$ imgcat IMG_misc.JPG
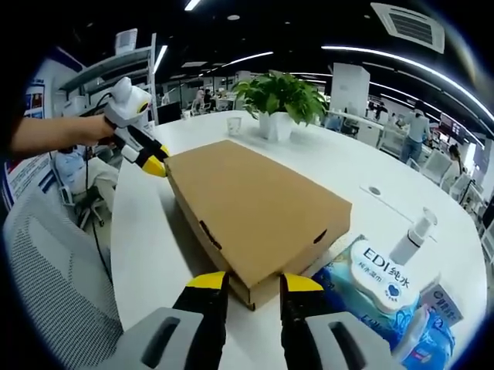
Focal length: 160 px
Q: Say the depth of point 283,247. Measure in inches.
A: It's 4.9 in away.
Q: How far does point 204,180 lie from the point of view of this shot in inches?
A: Approximately 8.2 in.
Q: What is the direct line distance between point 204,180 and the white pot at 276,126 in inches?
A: Around 20.1 in.
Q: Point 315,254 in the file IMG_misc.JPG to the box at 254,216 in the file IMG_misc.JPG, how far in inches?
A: Around 2.9 in, point to point.
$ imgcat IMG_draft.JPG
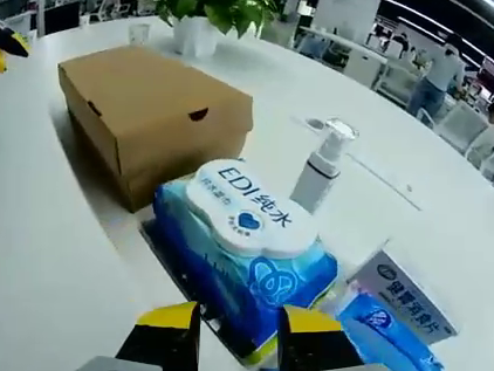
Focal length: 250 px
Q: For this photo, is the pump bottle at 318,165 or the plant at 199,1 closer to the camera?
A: The pump bottle is in front.
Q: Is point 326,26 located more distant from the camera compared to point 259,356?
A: Yes.
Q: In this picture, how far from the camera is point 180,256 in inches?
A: Roughly 7.4 in.
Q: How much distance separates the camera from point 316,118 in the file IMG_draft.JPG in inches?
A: 18.8 in, roughly.
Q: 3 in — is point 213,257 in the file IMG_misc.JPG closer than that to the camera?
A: No.
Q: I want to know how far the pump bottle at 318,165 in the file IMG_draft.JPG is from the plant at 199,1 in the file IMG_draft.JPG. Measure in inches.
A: Just about 22.6 in.
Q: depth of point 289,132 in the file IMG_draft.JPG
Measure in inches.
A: 16.0 in from the camera.
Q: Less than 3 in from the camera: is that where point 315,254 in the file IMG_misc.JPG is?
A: No.
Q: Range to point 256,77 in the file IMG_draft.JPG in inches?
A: It's 23.2 in away.
